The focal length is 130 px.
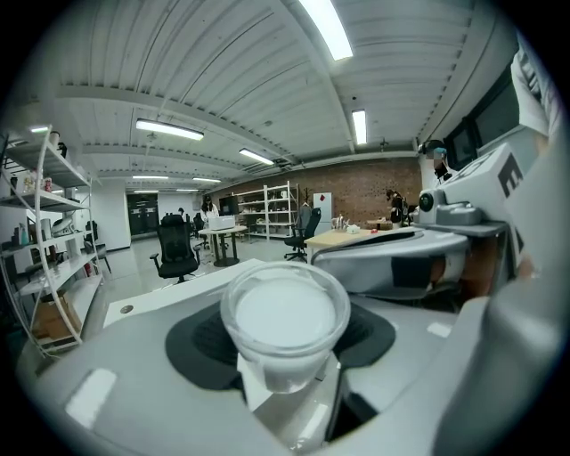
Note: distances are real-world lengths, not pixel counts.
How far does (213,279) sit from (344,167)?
3.255 meters

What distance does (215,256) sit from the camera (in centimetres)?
207.3

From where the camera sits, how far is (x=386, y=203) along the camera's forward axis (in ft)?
7.946

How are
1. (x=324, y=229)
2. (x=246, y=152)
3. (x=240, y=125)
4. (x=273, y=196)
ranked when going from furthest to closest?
(x=273, y=196), (x=324, y=229), (x=246, y=152), (x=240, y=125)

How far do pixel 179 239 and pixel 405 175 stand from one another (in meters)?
3.978

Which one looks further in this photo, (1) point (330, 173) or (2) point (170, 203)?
(2) point (170, 203)

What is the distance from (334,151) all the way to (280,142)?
4.245 ft

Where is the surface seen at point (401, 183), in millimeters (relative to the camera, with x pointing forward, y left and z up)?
(2213, -2436, 919)

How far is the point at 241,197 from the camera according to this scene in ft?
14.396

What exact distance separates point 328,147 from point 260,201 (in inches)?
87.48

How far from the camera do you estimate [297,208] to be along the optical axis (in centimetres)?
348.3

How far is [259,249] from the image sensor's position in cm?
277.2

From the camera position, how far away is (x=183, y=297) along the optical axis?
0.972 feet

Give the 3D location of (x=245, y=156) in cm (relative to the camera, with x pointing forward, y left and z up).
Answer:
(298.4, 95.6, 172.5)

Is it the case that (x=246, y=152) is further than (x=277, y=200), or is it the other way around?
(x=277, y=200)

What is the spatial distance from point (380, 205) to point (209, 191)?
5383mm

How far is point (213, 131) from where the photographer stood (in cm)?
166.8

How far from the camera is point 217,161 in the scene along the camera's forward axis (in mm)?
2998

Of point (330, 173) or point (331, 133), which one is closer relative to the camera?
point (331, 133)

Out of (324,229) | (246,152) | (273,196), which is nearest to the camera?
(246,152)

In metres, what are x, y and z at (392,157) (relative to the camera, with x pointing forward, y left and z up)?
(2.220, -2.298, 1.492)

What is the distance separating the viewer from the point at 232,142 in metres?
2.261

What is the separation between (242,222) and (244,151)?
2505 millimetres
